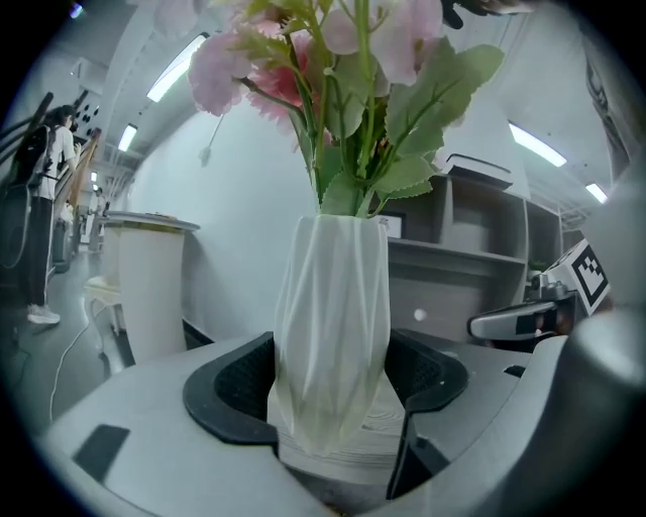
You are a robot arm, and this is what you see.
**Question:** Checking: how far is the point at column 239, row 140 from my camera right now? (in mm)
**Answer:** 766 millimeters

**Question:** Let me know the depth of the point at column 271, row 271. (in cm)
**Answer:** 65.7 centimeters

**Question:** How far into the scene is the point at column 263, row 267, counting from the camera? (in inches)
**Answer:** 26.3 inches

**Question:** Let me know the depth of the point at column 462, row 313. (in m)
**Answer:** 0.427 meters

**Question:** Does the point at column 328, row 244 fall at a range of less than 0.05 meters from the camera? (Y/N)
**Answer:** N

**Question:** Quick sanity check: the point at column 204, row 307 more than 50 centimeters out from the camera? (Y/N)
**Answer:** Y

